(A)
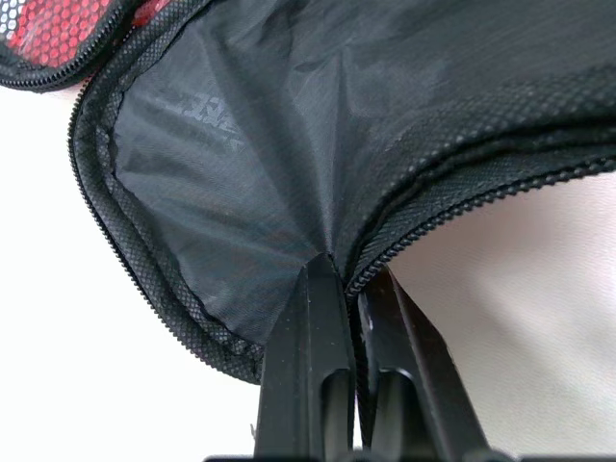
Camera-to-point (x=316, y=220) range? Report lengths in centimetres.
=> 10.4 cm.
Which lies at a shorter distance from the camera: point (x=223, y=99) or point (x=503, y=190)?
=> Point (x=503, y=190).
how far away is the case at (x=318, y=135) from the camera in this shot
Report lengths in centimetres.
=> 11.2 cm.
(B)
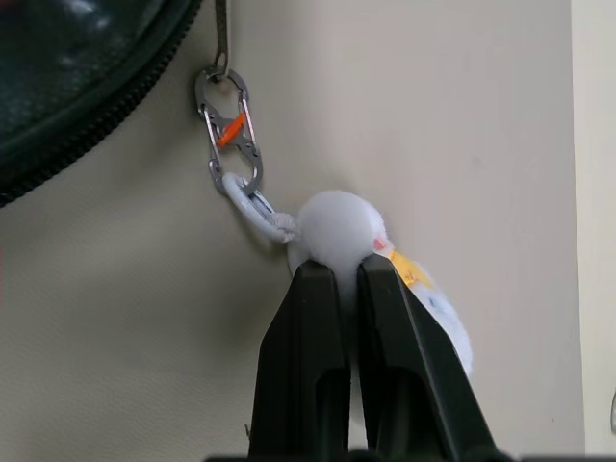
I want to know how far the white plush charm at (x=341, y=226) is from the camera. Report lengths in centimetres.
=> 9.1 cm.
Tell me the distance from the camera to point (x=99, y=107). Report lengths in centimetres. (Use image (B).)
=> 7.3 cm.
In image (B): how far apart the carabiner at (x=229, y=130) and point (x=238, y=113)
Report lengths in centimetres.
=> 0.6 cm.
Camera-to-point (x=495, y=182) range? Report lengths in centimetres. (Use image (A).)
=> 6.2 cm.
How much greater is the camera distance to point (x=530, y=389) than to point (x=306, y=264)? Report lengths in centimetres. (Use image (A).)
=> 3.8 cm.
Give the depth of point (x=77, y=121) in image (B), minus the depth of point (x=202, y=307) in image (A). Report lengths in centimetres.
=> -3.3 cm.
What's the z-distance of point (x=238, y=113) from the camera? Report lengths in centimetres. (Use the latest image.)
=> 10.4 cm.
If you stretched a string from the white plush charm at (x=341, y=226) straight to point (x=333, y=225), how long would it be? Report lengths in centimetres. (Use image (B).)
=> 0.2 cm.
